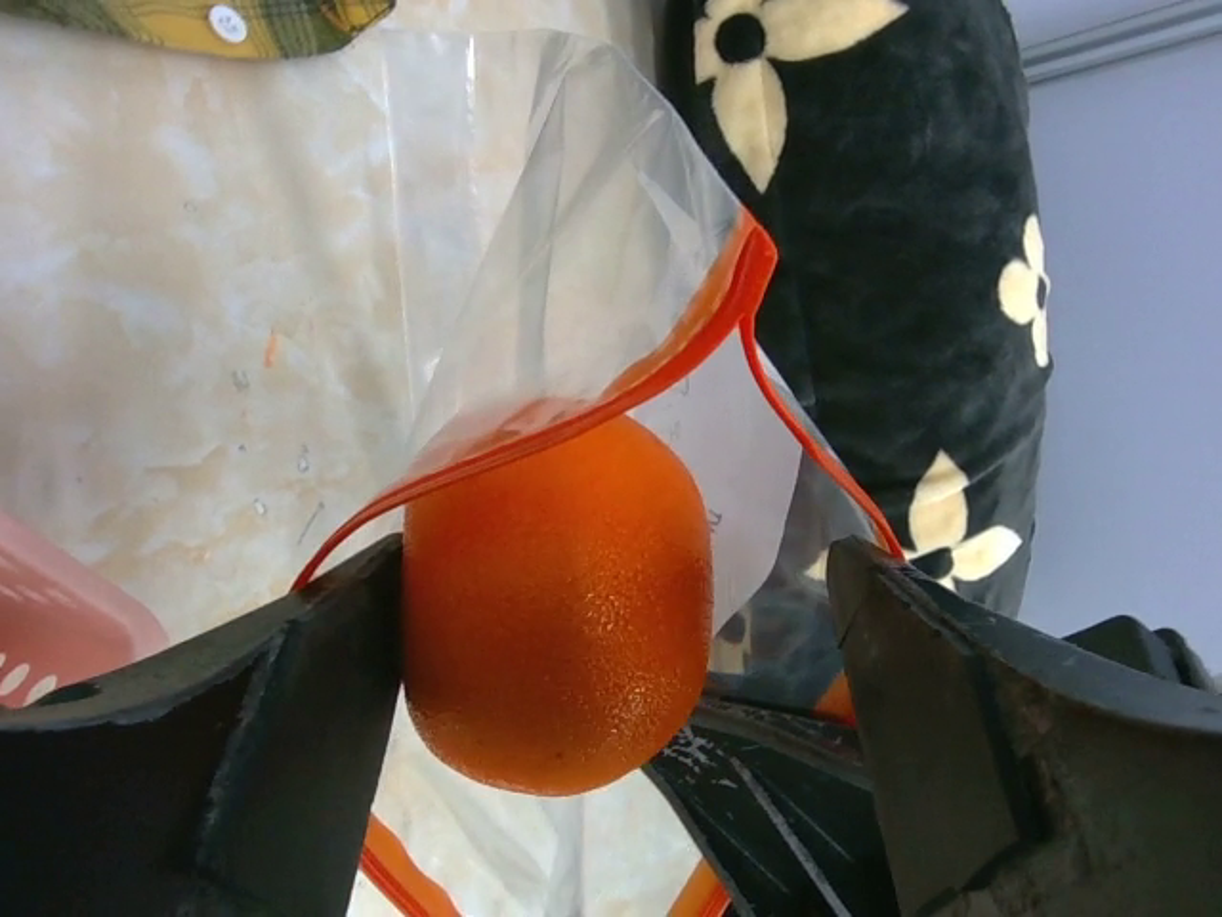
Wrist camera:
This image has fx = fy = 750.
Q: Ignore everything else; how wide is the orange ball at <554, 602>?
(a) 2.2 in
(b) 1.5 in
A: a
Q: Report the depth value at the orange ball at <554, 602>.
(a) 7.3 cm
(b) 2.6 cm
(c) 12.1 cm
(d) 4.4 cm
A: c
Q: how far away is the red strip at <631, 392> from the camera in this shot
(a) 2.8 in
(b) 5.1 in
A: b
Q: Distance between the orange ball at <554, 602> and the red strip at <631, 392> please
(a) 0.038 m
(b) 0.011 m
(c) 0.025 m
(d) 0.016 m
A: a
